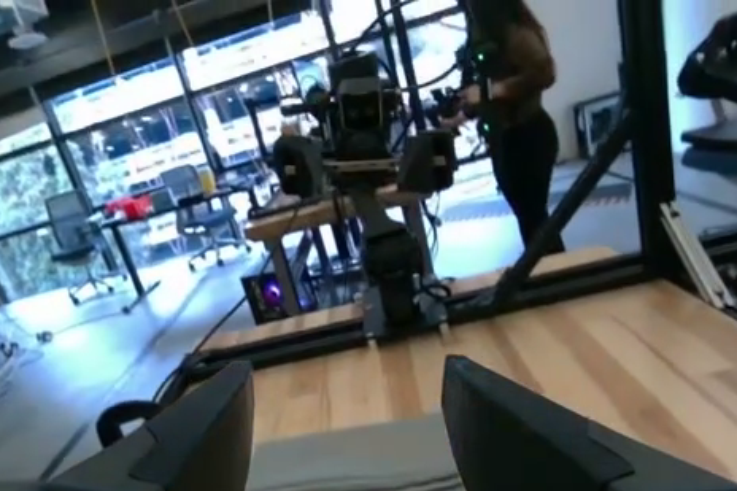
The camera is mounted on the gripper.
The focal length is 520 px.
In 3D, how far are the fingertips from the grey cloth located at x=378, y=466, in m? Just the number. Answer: 0.440
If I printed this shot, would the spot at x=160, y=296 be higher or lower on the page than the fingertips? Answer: higher
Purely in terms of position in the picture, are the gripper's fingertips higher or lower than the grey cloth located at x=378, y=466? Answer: higher
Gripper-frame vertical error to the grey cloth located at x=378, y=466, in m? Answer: down: 0.285
